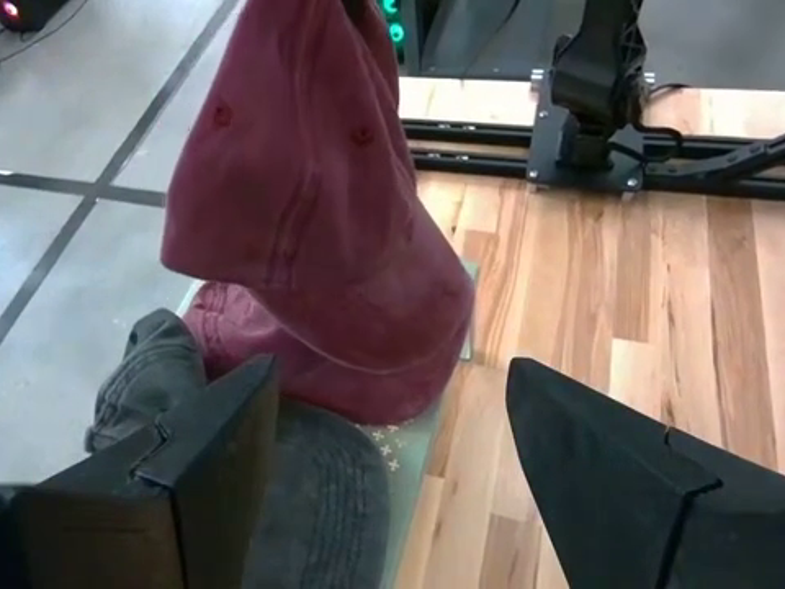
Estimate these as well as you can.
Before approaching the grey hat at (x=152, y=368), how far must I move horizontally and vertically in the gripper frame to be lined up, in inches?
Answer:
It's 4.9 in to the left and 3.4 in down.
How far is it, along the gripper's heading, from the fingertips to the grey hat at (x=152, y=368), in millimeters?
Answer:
The grey hat at (x=152, y=368) is 176 mm ahead.
